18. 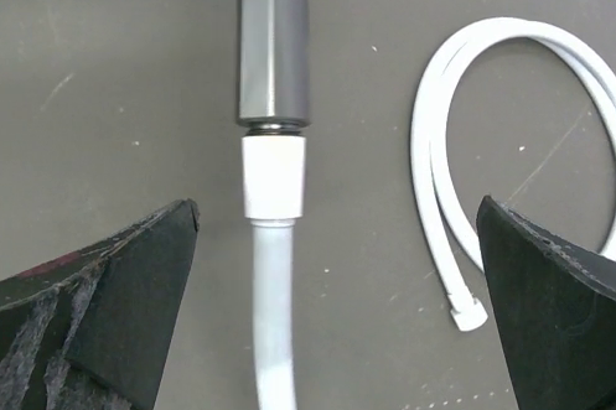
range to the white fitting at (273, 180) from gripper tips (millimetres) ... 27
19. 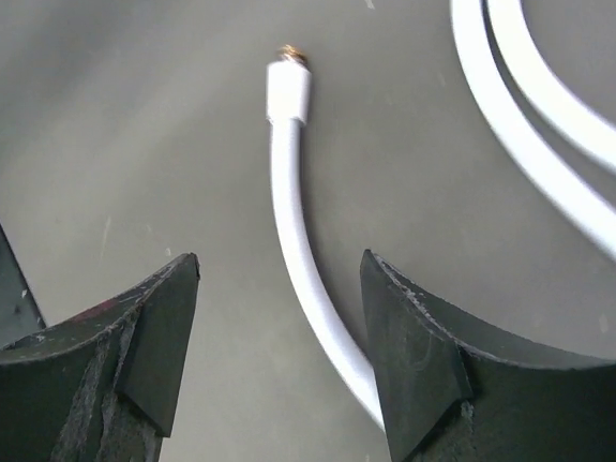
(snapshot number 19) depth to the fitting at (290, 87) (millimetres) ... 230
